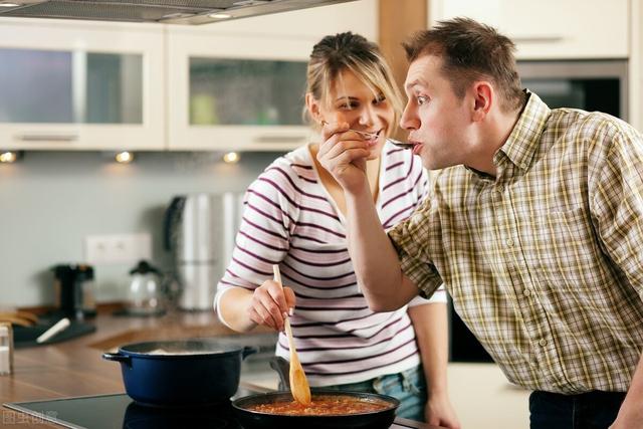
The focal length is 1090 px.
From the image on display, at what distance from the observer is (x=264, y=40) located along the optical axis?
3.69 meters

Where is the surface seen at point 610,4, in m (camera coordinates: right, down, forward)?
(0.94, -0.69, 3.57)

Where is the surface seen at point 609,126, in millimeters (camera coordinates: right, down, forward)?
(471, -145, 1786)

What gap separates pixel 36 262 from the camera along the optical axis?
373 centimetres

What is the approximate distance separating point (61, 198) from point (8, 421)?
1938 millimetres

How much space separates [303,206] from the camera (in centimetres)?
219

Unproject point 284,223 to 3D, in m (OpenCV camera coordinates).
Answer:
(-0.07, 0.02, 2.17)

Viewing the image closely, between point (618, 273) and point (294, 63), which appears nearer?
point (618, 273)

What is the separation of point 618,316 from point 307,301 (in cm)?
66

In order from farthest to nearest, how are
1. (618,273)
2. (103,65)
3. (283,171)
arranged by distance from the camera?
(103,65) → (283,171) → (618,273)

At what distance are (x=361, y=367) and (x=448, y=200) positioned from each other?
420mm

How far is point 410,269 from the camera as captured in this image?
2098 millimetres

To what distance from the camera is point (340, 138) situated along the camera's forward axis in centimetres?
195

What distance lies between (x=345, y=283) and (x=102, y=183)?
1.83 meters

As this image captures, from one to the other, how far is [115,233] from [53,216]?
0.23 meters

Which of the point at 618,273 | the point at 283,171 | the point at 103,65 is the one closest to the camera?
the point at 618,273

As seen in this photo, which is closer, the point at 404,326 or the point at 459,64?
the point at 459,64

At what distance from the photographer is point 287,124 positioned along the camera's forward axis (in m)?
3.79

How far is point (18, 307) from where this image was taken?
3.66 meters

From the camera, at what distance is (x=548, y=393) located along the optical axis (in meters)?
1.99

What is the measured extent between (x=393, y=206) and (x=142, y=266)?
1.64 metres

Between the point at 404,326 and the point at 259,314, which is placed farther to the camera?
the point at 404,326

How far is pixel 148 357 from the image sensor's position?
1.91m
